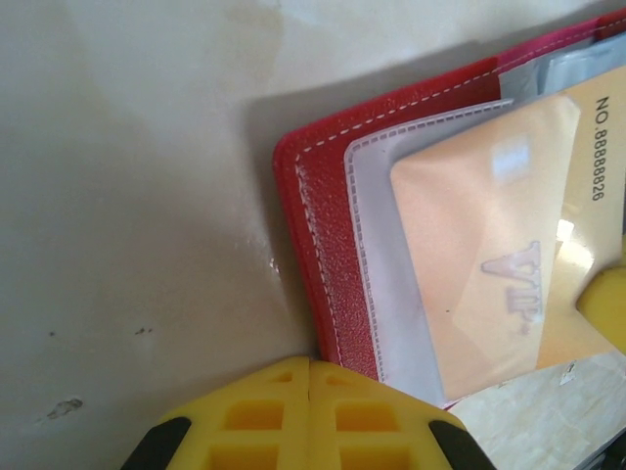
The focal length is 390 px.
The forward distance from the fingertips along the gripper's axis to the orange-yellow card at pixel column 489, row 255 is 1 centimetre.
Relative to the jaws, the side-to-side position of the orange-yellow card at pixel column 489, row 255 is 4 centimetres to the right.
For the jaws to point directly at the orange-yellow card at pixel column 489, row 255, the camera frame direction is up.
To center the card holder at pixel column 323, row 255 on the tool axis, the gripper moves 0 centimetres to the right and 4 centimetres up.
